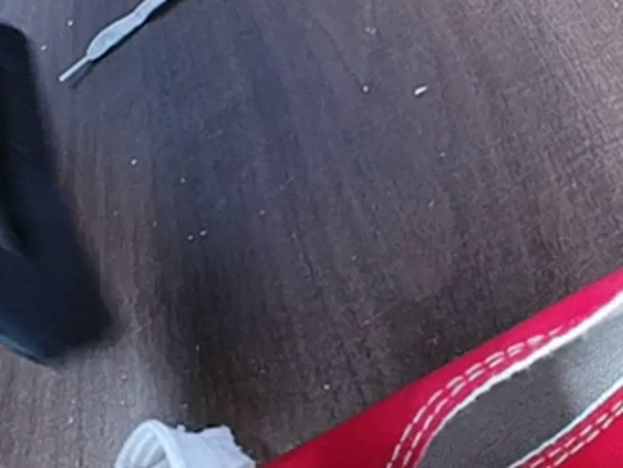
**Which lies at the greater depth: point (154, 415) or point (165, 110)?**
point (165, 110)

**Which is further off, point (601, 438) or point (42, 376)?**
point (42, 376)

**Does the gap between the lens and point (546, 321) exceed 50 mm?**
yes

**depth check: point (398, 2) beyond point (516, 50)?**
yes

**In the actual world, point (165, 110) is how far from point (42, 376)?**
126 mm

